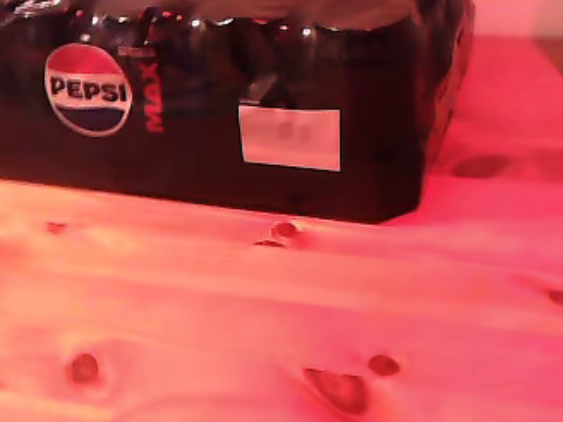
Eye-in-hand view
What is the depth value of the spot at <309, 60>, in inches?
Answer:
17.1 inches.
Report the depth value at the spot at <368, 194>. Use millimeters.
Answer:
467 millimeters.
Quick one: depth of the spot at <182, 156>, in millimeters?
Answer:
492 millimeters.
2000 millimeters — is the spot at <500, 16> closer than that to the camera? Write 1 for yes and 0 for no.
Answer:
1
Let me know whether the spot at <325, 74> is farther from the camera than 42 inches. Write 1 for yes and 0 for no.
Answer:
0
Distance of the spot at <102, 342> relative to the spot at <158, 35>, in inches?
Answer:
7.1 inches.
